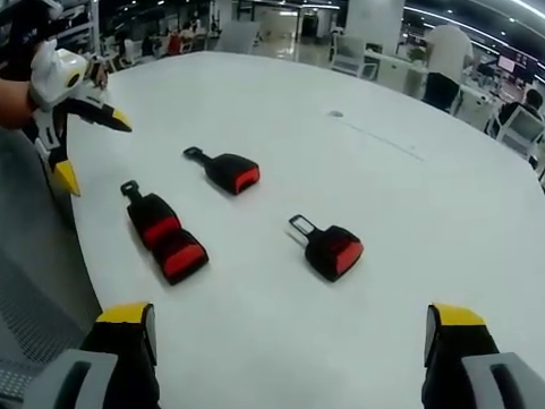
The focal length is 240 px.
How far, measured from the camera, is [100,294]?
201 mm

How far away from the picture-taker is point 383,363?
169mm

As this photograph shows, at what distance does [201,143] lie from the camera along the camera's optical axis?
0.465 metres

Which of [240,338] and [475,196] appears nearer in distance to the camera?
[240,338]

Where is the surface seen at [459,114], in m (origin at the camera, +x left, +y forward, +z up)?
(-1.930, 1.819, 0.952)

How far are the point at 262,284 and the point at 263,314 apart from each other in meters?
0.033

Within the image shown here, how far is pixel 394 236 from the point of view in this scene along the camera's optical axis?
0.295m

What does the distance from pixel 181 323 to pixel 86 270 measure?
14.7 cm

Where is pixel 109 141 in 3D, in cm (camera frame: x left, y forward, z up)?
(40.5, 48.2, 15.8)

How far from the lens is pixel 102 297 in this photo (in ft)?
0.649

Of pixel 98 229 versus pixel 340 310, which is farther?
pixel 98 229

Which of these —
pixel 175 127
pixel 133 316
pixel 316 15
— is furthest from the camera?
pixel 316 15

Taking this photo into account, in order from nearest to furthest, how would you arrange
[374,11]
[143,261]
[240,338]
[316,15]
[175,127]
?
[240,338], [143,261], [175,127], [374,11], [316,15]

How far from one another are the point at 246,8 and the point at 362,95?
5.101 meters

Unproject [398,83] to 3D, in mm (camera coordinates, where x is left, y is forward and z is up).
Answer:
(-1632, 2565, 1610)

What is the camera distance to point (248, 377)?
16.1cm

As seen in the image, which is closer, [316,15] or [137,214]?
[137,214]

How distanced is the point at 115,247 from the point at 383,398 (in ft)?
1.093

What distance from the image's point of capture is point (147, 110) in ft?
2.040

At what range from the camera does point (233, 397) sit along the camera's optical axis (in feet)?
0.480

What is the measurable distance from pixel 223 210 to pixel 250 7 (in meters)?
5.703

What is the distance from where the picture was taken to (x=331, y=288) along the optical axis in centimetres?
23.4

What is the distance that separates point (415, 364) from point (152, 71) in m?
1.542
